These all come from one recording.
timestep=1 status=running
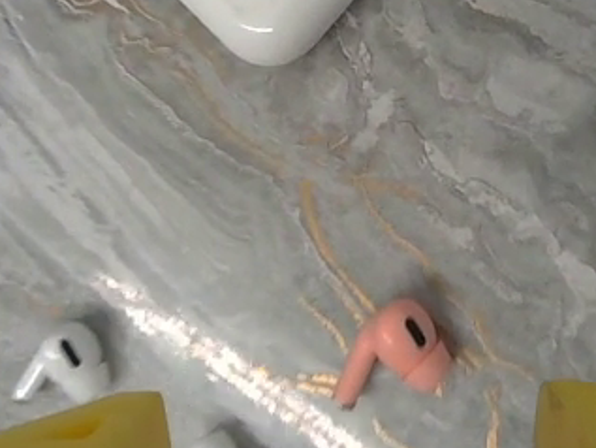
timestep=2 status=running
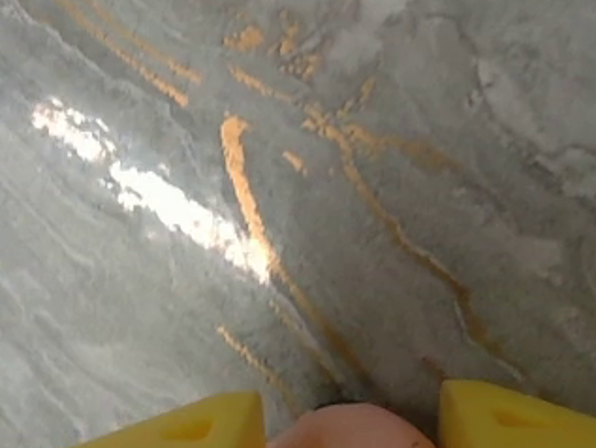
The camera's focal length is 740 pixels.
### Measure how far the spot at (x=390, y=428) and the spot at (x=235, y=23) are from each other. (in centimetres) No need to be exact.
5 cm

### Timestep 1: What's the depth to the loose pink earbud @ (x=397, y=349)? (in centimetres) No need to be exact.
17 cm

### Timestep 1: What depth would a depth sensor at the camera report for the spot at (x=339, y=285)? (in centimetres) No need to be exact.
19 cm

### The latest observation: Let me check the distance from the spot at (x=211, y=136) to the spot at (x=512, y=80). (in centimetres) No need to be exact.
4 cm

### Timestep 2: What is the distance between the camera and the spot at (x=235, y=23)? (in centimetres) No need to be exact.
9 cm

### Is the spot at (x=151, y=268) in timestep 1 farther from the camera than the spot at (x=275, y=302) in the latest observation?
yes

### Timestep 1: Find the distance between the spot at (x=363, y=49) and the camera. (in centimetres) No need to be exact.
18 cm

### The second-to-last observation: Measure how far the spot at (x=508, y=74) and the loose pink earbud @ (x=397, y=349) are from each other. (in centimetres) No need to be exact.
7 cm

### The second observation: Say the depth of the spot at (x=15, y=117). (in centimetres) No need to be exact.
11 cm

